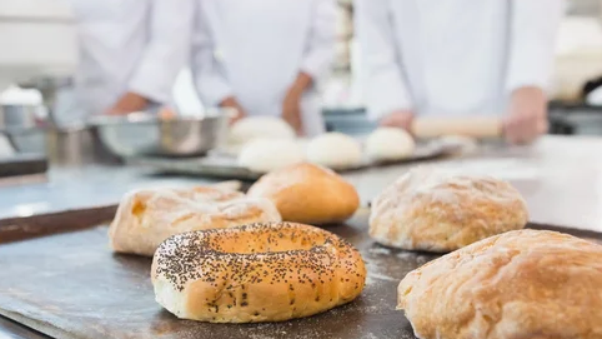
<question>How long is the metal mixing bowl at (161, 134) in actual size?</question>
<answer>Approximately 0.26 metres.</answer>
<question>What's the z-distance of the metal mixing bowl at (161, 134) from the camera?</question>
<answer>Approximately 2.12 metres.</answer>
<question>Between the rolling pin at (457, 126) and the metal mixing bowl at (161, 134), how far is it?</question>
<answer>Approximately 0.71 metres.</answer>
